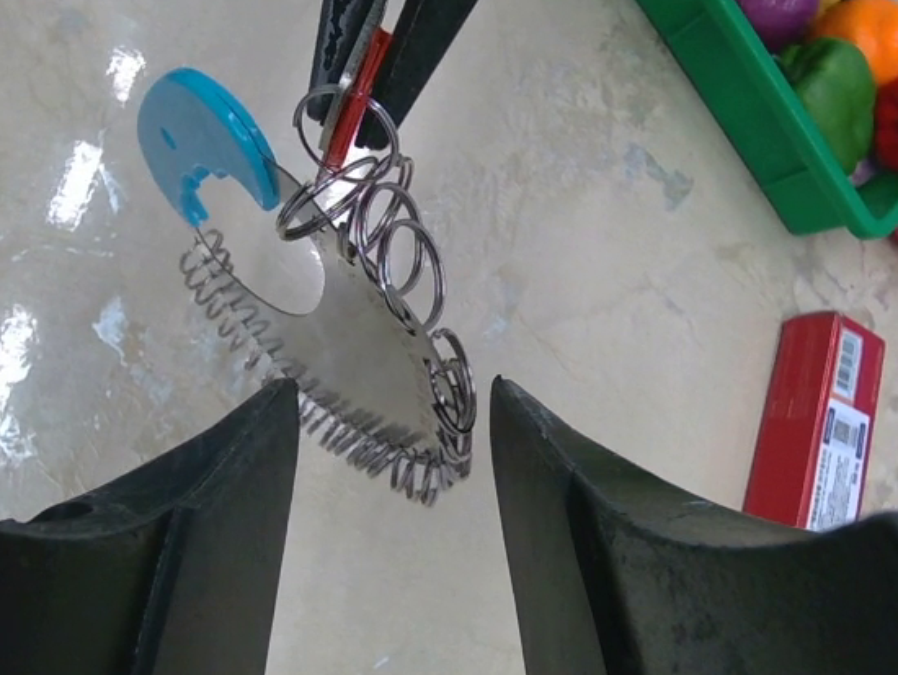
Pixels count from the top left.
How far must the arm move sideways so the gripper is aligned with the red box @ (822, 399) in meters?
right 0.27 m
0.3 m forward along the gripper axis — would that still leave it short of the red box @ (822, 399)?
no
